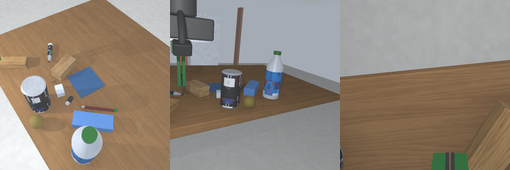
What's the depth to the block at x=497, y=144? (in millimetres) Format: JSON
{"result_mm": 169}
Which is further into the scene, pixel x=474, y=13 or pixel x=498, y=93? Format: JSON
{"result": "pixel x=474, y=13"}
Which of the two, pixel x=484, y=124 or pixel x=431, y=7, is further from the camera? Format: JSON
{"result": "pixel x=431, y=7"}
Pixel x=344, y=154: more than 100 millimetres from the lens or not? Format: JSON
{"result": true}
